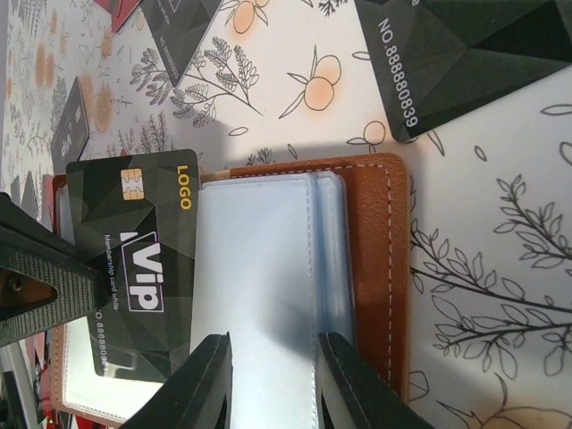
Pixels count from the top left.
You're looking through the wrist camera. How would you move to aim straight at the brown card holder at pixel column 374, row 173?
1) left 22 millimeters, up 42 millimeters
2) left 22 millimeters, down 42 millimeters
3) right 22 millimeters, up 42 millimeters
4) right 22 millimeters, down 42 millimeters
3
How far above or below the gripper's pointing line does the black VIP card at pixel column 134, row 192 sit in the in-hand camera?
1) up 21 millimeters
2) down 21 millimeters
1
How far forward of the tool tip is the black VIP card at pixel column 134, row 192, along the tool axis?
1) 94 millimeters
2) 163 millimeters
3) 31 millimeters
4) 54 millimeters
4
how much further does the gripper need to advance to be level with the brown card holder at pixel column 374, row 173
14 millimeters
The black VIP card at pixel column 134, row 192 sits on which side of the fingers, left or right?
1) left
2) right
1
